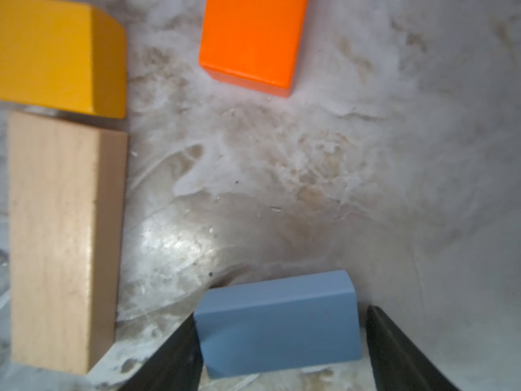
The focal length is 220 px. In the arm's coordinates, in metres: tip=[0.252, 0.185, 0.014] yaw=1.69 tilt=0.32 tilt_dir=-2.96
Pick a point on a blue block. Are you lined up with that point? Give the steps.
Blue block: pixel (285, 323)
Going straight down, the gripper lands at: (289, 319)
Gap right in the image: about -0.001 m
Gap up in the image: about 0.008 m
Image right, in the arm's axes = (cos(yaw), sin(yaw)) = (cos(1.69), sin(1.69)) = (-0.119, 0.993)
Image up, in the arm's axes = (-sin(yaw), cos(yaw)) = (-0.993, -0.119)
Move = gap right * image right + gap up * image up = -0.001 * (-0.119, 0.993) + 0.008 * (-0.993, -0.119) = (-0.008, -0.002) m
Goal = tip + move = (0.252, 0.185) + (-0.008, -0.002) = (0.244, 0.183) m
Length of the move = sqrt((-0.008)^2 + (-0.002)^2) = 0.008 m
Lined up (within 0.02 m)? 0.008 < 0.02, so yes
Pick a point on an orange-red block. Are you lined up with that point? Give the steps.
Orange-red block: pixel (252, 30)
Going straight down, the gripper lands at: (289, 319)
Gap right in the image: about -0.012 m
Gap up in the image: about 0.099 m
Image right, in the arm's axes = (cos(yaw), sin(yaw)) = (cos(1.69), sin(1.69)) = (-0.119, 0.993)
Image up, in the arm's axes = (-sin(yaw), cos(yaw)) = (-0.993, -0.119)
Move = gap right * image right + gap up * image up = -0.012 * (-0.119, 0.993) + 0.099 * (-0.993, -0.119) = (-0.097, -0.024) m
Goal = tip + move = (0.252, 0.185) + (-0.097, -0.024) = (0.155, 0.161) m
Length of the move = sqrt((-0.097)^2 + (-0.024)^2) = 0.100 m
Lined up (within 0.02 m)? 0.100 >= 0.02, so no
